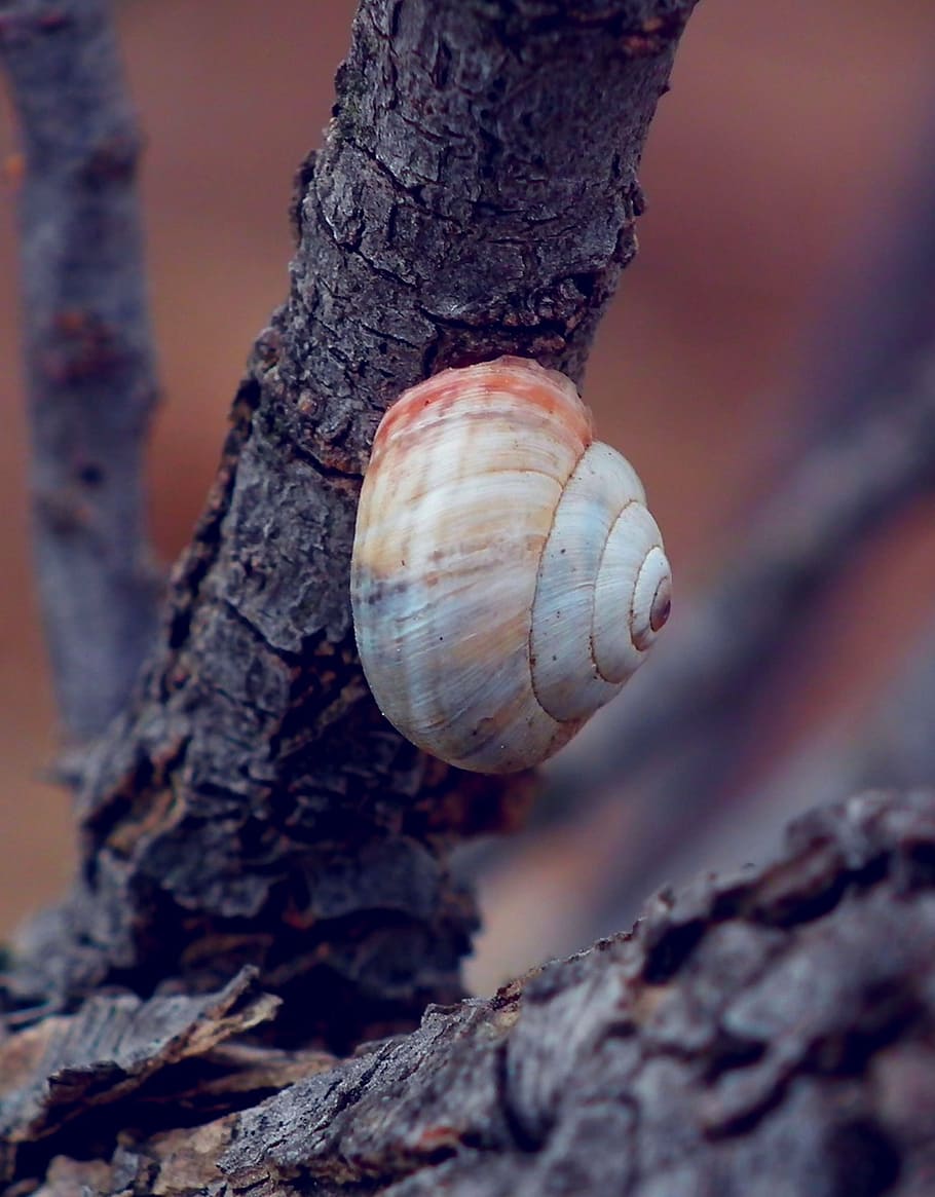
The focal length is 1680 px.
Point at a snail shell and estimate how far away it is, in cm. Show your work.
Location: (501, 566)
Edge pixels: (498, 362), (506, 771)
Size in pixels = √((506 - 498)² + (771 - 362)²) = 409 px
Actual size ≈ 1.7 cm
Depth = focal length × actual size / size in pixels = 1680 × 1.7 / 409 = 7.0 cm
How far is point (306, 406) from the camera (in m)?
0.069
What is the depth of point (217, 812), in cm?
7.8
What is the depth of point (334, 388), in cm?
6.9
